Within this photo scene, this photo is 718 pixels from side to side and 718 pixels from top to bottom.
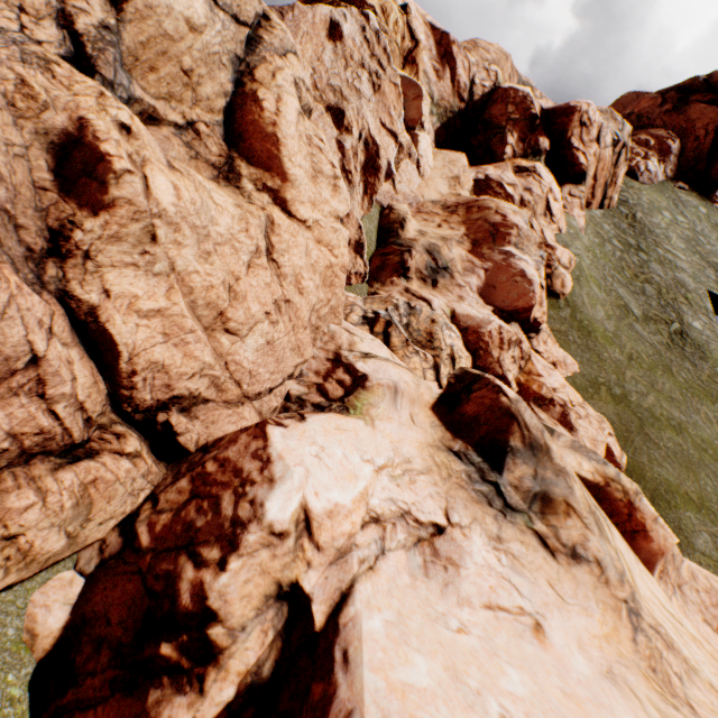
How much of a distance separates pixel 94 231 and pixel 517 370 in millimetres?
13356

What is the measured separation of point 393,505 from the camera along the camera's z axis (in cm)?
650

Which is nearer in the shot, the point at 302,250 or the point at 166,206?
the point at 166,206

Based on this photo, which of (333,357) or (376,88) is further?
(376,88)

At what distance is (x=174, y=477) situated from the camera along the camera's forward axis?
6.03m

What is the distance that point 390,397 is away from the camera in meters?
8.45

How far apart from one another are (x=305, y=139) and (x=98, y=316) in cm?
576

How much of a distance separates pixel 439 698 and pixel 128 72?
31.3ft

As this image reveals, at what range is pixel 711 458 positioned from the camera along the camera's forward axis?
1595 centimetres

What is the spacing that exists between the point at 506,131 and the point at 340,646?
2656cm

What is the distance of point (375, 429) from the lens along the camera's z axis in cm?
779

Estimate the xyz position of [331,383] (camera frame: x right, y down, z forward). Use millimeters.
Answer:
(-632, 555, 8258)

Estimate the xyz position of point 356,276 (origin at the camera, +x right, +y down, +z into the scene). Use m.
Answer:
(-0.09, -2.75, 11.99)

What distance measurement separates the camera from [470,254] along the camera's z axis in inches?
563

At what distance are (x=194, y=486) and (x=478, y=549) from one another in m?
5.01

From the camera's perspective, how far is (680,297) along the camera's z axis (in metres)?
22.4

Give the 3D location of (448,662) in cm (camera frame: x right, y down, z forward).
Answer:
(106, 362, 429)

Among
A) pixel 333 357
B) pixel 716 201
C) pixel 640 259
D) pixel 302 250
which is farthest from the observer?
pixel 716 201

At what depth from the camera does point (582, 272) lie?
19859mm

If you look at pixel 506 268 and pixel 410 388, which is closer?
pixel 410 388

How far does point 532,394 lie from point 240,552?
39.8 ft

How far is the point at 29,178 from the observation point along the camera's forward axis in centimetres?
489

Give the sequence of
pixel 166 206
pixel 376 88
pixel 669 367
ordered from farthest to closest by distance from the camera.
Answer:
pixel 669 367 > pixel 376 88 > pixel 166 206
